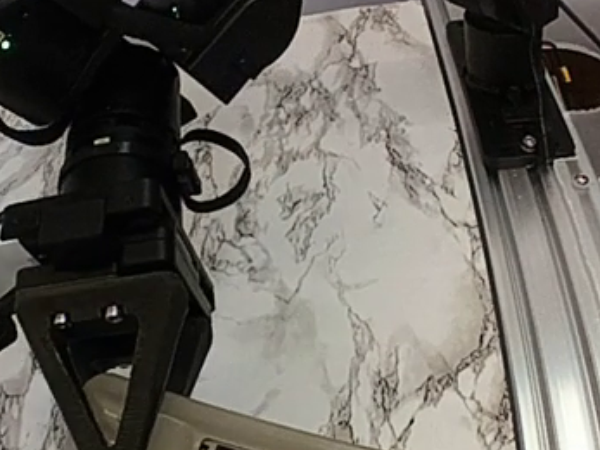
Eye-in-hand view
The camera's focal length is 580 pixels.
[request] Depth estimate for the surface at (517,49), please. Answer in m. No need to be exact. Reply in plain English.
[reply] The camera sees the surface at (517,49) at a depth of 0.40 m.
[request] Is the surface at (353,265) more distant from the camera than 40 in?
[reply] No.
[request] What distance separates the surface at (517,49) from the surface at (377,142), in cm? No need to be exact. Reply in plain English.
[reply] A string stretched from the surface at (517,49) to the surface at (377,142) would measure 13 cm.
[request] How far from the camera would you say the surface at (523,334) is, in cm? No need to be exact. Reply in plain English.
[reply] Relative to the camera, the surface at (523,334) sits at a depth of 31 cm.
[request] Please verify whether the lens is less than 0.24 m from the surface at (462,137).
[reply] No.
